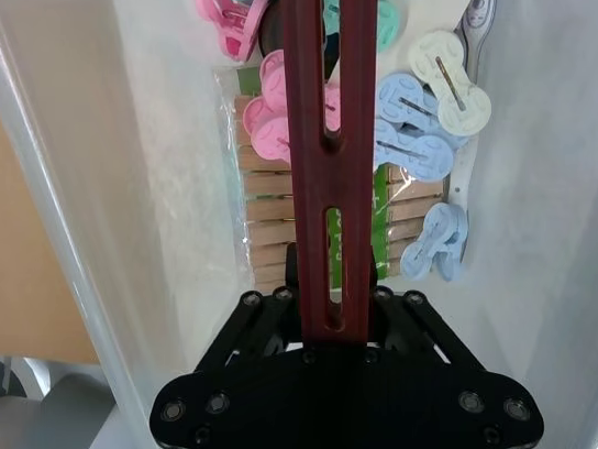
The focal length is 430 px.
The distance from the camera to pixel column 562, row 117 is 8.7 inches.
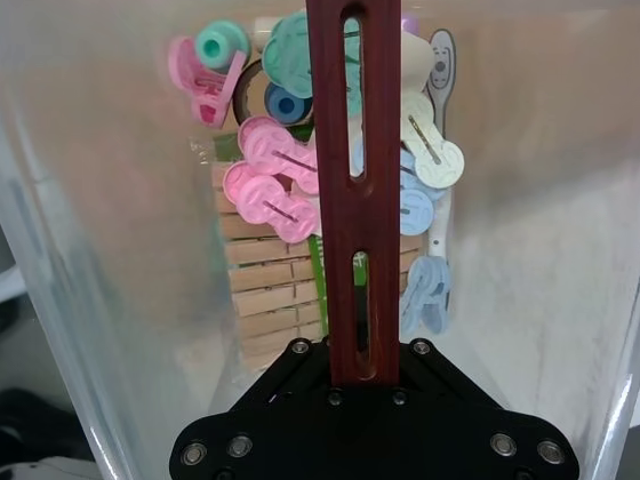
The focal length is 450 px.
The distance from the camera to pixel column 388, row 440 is 4.3 inches.
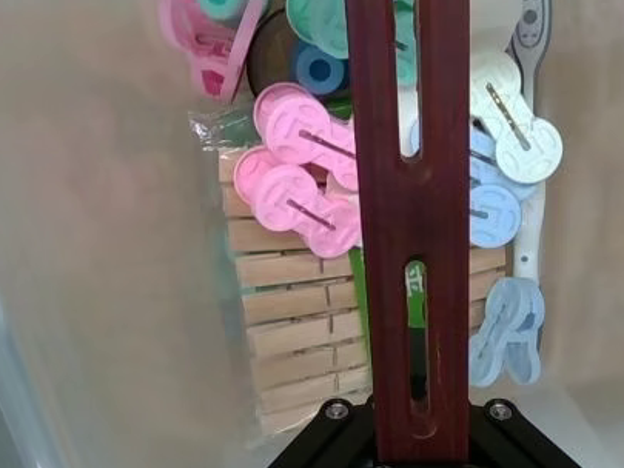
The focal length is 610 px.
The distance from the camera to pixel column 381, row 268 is 4.4 inches.
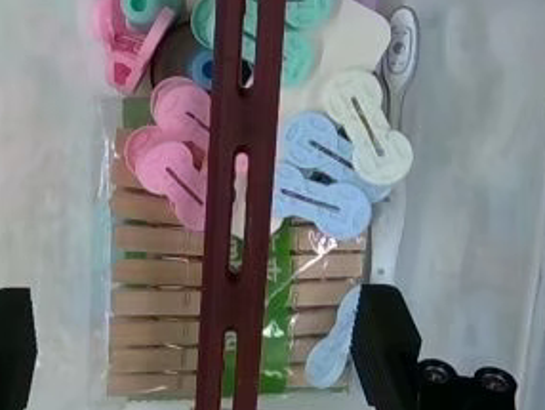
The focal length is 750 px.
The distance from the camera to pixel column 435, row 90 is 14.1 inches.
